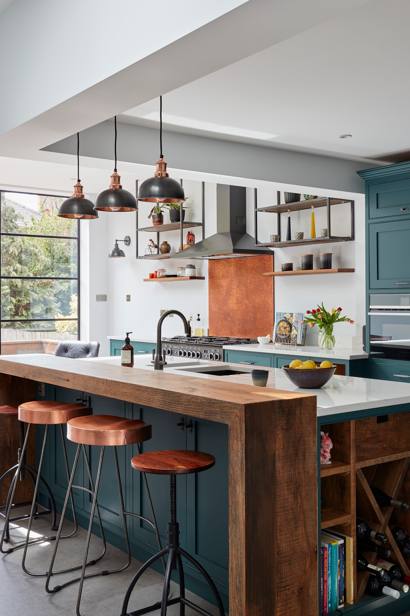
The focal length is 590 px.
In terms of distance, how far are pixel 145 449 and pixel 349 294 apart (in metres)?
3.08

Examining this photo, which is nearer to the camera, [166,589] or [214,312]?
[166,589]

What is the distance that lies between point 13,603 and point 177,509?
83 centimetres

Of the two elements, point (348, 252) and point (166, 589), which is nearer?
point (166, 589)

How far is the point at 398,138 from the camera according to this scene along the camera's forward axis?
4.58 meters

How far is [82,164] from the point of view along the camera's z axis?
4.17 meters

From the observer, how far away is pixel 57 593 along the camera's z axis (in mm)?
2766

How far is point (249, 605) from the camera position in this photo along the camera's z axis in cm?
201

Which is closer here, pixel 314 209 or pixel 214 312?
pixel 314 209

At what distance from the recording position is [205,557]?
105 inches

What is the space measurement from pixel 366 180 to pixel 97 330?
517 cm

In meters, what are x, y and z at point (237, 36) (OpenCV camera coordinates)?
(0.11, -0.96, 2.08)

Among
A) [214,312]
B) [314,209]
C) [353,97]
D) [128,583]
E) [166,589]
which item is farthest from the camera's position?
[214,312]

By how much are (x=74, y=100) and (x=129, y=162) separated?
4.68 ft

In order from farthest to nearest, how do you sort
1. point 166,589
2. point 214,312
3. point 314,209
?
point 214,312 > point 314,209 > point 166,589

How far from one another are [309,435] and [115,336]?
18.1 ft

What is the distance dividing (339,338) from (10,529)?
3378mm

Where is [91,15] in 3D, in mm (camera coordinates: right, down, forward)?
(-489, -1261, 2558)

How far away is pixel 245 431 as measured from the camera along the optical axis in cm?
201

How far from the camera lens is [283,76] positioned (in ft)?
10.7

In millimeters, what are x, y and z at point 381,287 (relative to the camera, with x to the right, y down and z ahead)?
(1513, -178, 5055)

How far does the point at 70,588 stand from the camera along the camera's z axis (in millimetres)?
2814

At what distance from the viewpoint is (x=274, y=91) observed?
138 inches
